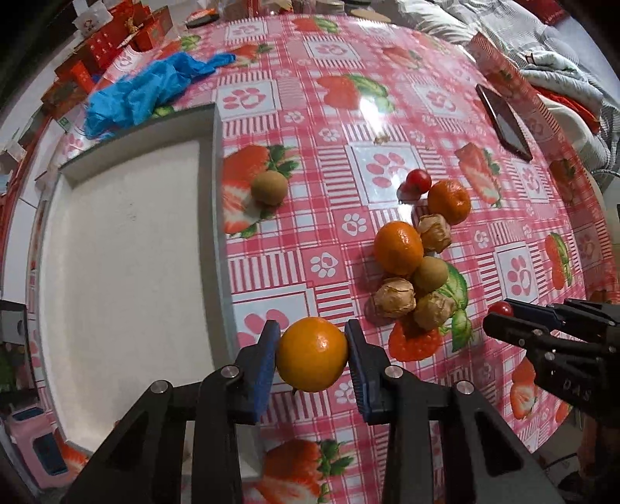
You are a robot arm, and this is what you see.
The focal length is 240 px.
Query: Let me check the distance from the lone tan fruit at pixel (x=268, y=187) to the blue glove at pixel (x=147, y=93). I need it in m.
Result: roughly 0.208 meters
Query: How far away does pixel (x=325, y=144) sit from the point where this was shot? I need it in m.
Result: roughly 0.200 meters
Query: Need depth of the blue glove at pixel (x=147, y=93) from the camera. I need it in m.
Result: roughly 0.169 meters
